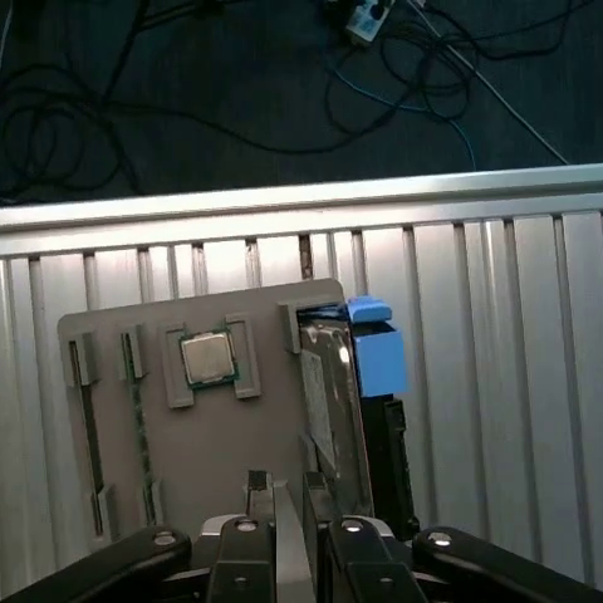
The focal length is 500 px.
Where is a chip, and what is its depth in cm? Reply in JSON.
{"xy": [210, 359], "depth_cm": 34.9}
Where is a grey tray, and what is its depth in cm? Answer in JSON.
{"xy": [215, 441], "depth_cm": 36.0}
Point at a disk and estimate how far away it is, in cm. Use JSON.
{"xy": [331, 391], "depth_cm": 24.9}
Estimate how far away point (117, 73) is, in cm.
120.2
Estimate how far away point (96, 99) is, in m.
1.206
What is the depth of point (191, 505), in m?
0.359
